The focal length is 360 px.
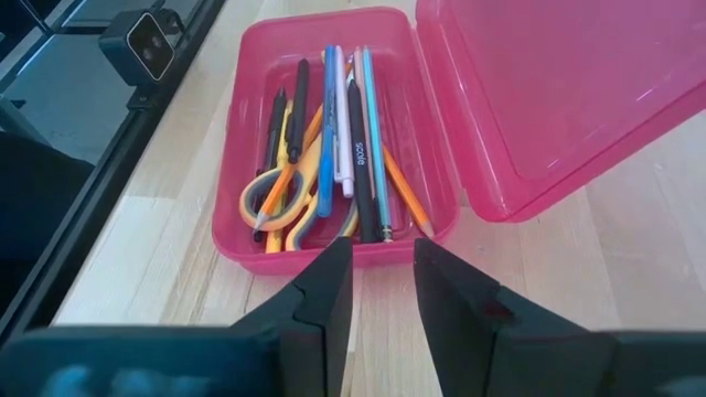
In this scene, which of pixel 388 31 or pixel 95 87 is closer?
pixel 388 31

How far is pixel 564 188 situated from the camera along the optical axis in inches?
5.76

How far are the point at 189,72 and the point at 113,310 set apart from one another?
0.223m

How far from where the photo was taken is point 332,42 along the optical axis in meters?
0.309

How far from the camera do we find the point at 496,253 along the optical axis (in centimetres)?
21.6

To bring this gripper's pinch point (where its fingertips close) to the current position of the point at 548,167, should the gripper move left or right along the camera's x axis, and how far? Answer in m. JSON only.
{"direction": "right", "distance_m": 0.073}

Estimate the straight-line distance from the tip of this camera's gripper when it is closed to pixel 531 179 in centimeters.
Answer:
9.2

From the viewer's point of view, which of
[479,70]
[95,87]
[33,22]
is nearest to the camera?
[479,70]

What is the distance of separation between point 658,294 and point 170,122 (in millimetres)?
359

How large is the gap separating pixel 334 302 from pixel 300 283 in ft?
0.034

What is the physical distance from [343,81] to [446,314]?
227 millimetres

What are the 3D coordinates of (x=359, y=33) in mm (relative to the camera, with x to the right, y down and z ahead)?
(6, -141, 304)

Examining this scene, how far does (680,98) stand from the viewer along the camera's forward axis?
0.105 meters

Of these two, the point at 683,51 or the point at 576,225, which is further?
the point at 576,225

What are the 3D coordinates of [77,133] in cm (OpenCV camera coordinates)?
(-109.9, -26.4, 142.1)

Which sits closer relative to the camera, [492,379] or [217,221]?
[492,379]

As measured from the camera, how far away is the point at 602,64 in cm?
13.4

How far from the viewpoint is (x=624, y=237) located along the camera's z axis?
0.215 meters

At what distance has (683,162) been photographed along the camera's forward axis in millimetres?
239

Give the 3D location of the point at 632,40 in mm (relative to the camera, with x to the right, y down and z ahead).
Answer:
(98, -56, 124)

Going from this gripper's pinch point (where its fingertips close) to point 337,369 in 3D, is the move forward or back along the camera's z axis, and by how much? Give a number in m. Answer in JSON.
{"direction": "back", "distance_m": 0.036}

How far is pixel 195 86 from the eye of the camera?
325mm

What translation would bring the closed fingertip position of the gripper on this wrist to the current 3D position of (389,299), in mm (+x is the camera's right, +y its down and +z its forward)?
(11, 39, 98)

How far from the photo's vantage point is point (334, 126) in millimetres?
252

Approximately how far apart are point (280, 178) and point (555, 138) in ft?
0.491

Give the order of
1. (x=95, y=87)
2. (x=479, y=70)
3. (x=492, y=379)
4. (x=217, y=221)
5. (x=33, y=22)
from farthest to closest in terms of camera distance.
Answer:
(x=33, y=22) > (x=95, y=87) > (x=479, y=70) > (x=217, y=221) > (x=492, y=379)
